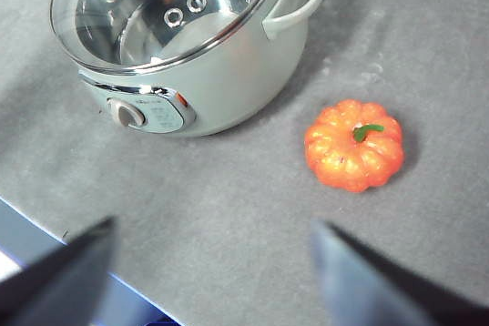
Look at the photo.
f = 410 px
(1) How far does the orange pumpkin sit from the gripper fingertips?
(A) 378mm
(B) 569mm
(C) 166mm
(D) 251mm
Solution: D
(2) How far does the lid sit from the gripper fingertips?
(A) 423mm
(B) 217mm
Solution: A
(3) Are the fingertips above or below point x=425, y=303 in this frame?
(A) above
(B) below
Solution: A
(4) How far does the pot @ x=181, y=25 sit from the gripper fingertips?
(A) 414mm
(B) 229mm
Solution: A
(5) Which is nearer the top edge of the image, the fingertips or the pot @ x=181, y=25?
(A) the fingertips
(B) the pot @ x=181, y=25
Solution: B
